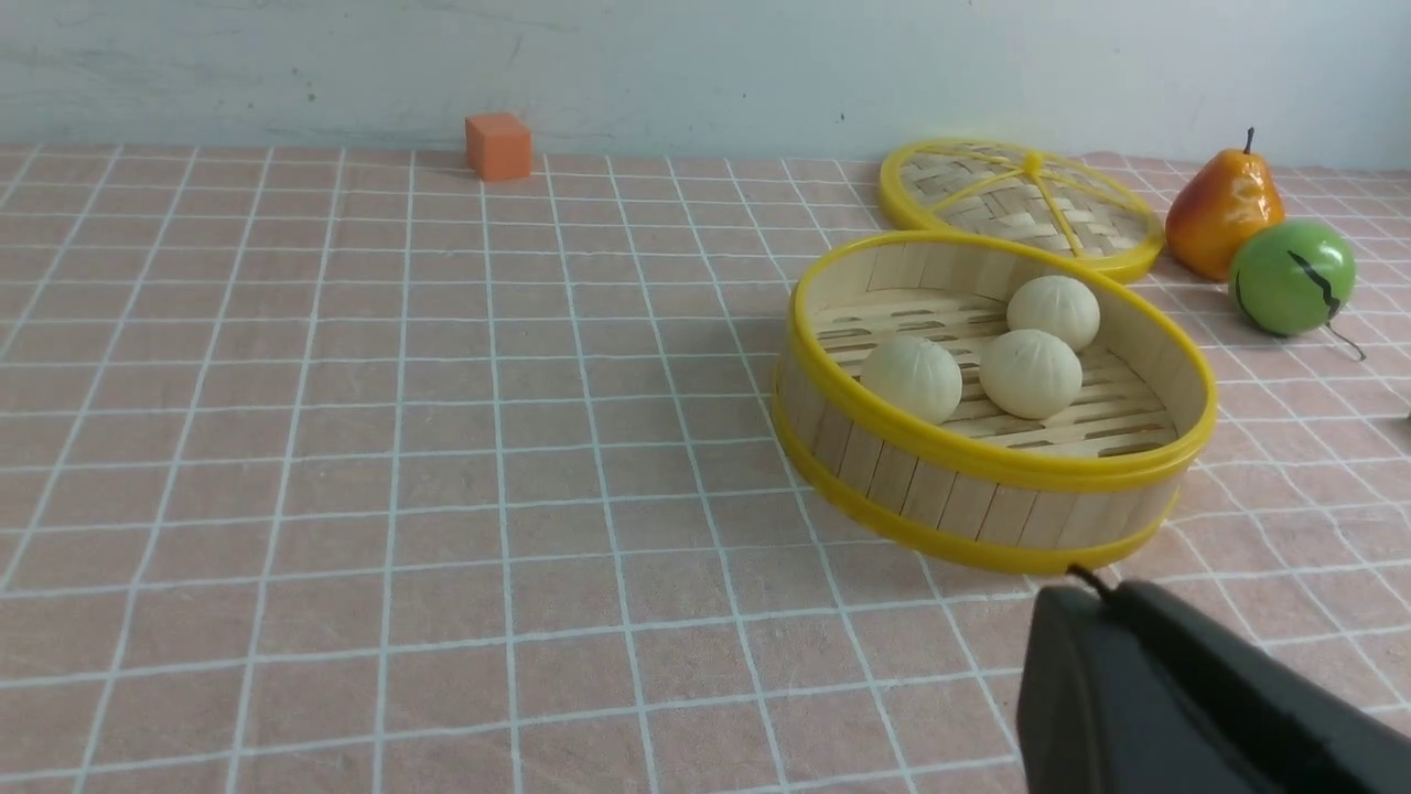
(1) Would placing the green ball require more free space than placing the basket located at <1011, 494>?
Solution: No.
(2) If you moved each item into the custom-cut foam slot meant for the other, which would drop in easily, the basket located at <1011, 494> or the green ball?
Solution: The green ball.
